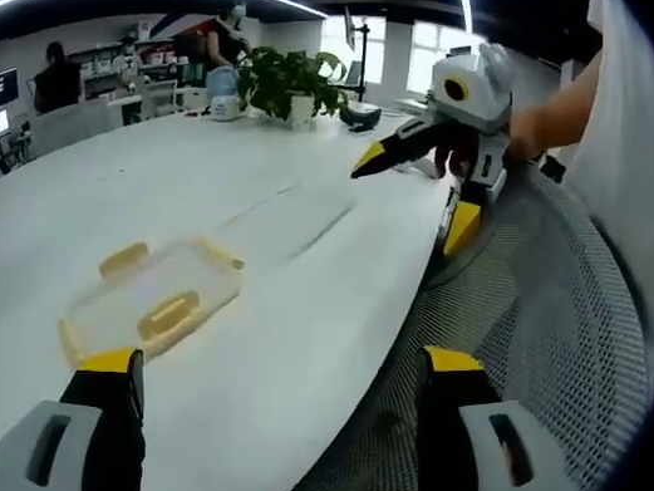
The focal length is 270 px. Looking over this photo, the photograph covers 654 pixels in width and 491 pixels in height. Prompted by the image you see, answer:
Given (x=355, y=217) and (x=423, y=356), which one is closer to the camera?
(x=423, y=356)

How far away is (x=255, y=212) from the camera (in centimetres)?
36.5

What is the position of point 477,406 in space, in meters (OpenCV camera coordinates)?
(0.051, 0.052, 0.064)

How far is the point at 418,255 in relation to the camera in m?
0.336

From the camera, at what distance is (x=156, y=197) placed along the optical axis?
363mm

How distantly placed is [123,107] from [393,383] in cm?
336.4

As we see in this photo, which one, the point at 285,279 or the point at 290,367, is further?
the point at 285,279

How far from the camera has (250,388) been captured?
0.171 metres

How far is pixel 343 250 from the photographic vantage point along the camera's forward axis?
1.059 ft

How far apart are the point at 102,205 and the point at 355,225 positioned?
41.8 cm

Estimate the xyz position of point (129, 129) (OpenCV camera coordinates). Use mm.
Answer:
(-750, -443, 745)

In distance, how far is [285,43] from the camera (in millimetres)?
4834

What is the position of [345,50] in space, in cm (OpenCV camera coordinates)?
(53.1, -400.6, 445.4)

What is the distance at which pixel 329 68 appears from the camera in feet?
2.512

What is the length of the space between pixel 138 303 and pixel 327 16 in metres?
6.320

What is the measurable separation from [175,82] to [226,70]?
2.285 m

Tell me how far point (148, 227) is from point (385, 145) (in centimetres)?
31.5

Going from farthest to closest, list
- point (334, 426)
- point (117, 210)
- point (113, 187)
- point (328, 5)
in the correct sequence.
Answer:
1. point (328, 5)
2. point (113, 187)
3. point (117, 210)
4. point (334, 426)

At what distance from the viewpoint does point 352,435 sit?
0.509ft

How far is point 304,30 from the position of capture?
455.1cm

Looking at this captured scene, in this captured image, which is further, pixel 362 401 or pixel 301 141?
pixel 301 141

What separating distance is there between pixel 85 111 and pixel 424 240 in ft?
5.107

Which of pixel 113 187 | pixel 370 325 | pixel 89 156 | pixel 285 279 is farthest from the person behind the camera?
pixel 89 156
